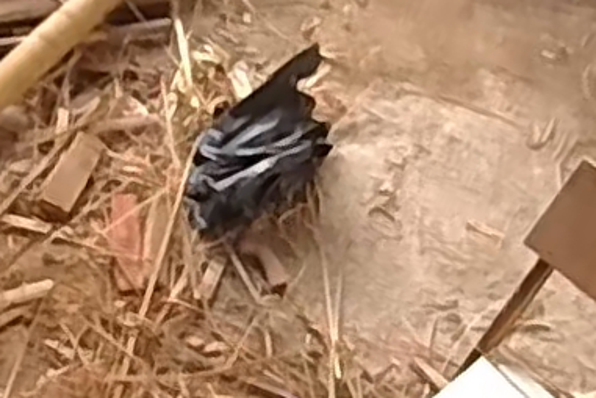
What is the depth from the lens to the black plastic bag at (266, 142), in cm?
182.7
